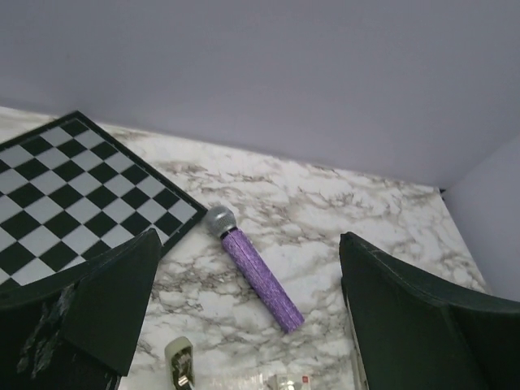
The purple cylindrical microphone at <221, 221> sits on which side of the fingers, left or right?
left

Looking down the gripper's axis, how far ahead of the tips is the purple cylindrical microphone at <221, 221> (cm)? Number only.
23.2

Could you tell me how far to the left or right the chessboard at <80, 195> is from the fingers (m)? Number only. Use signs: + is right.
-0.280

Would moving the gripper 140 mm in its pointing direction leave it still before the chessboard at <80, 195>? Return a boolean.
True

